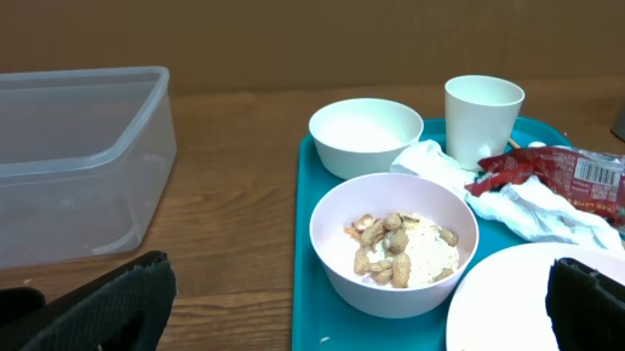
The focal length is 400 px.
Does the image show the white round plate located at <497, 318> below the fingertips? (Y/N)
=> Y
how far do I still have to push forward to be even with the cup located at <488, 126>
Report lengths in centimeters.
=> 27.3 centimeters
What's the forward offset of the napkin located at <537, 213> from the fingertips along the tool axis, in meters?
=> 0.192 meters
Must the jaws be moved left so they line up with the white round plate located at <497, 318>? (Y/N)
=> N
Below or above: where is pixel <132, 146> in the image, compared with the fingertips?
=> above
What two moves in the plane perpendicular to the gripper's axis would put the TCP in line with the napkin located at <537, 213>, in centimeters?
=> 14.5 centimeters to the right / 12.9 centimeters down
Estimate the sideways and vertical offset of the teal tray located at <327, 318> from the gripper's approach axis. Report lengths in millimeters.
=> 23 millimeters to the left / 159 millimeters down
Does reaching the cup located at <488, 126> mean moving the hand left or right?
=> right
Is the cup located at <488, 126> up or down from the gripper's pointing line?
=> down
